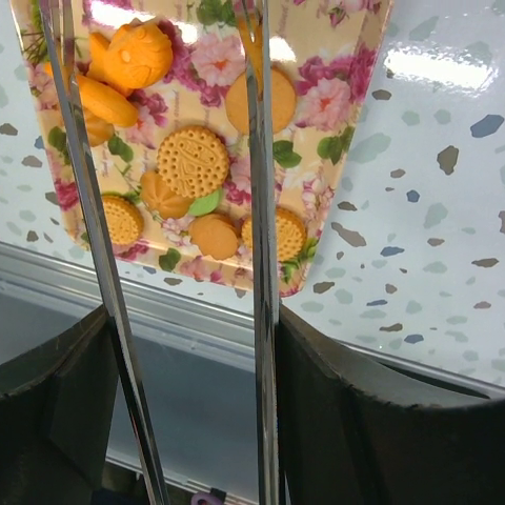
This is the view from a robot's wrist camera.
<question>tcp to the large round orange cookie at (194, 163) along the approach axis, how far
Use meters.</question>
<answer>0.14 m</answer>
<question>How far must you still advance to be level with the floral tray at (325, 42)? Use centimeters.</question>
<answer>15 cm</answer>
